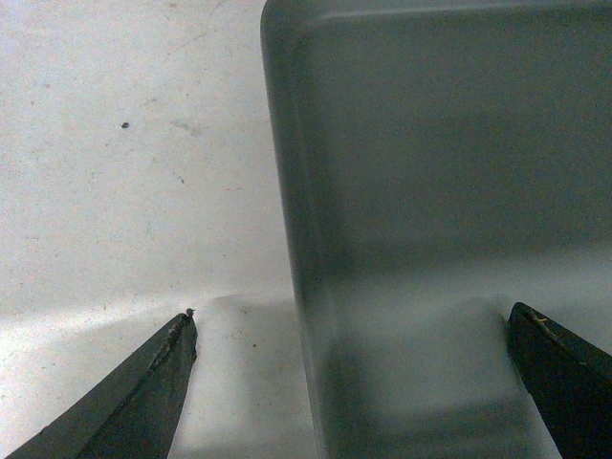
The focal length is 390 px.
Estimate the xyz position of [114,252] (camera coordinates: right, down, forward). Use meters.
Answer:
(-0.059, 0.005, 0.114)

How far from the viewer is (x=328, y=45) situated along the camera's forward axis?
143 millimetres

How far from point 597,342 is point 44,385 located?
5.83 inches

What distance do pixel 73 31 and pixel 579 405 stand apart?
0.197 m

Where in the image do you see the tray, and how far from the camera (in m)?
(440, 172), 0.125 m

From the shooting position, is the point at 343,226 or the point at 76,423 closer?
the point at 76,423

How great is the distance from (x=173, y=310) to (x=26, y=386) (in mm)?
40

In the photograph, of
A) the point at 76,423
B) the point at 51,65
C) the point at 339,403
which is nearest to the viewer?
the point at 76,423

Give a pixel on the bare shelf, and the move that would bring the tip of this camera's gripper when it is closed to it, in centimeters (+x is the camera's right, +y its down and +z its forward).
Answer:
(125, 172), offset (-6.9, -4.3, 2.5)

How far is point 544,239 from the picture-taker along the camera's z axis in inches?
4.57

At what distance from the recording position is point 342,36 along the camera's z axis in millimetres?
146

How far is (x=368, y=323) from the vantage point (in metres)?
0.104

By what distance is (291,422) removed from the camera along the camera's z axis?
96mm

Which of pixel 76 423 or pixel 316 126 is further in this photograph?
pixel 316 126

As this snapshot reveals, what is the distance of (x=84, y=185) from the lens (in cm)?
12.3

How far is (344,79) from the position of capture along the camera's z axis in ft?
0.453

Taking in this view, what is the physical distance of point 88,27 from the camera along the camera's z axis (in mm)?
148

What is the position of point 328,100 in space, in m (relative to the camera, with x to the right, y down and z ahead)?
(0.005, -0.047, 0.134)
